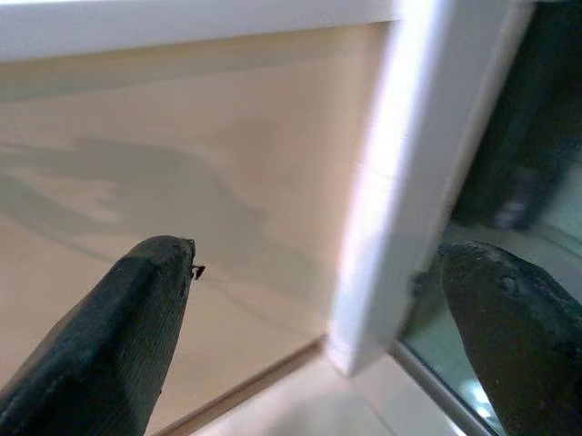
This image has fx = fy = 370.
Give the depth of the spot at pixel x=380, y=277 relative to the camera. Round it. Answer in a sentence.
The spot at pixel x=380, y=277 lies at roughly 0.69m from the camera.
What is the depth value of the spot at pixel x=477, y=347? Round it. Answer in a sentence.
The distance between the lens and the spot at pixel x=477, y=347 is 0.08m.
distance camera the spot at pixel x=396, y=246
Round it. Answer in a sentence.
The distance between the camera and the spot at pixel x=396, y=246 comes out to 0.66m.
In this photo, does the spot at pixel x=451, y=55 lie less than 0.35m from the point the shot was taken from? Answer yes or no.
no
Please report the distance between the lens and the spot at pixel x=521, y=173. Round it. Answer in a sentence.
The estimated depth of the spot at pixel x=521, y=173 from the camera is 0.93m.
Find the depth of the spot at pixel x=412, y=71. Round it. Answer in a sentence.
The camera sees the spot at pixel x=412, y=71 at a depth of 0.45m.
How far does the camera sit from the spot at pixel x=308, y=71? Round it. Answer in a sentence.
The camera is separated from the spot at pixel x=308, y=71 by 0.44m.
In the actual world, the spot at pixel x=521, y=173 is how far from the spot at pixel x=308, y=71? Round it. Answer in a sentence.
The distance of the spot at pixel x=521, y=173 from the spot at pixel x=308, y=71 is about 0.75m.
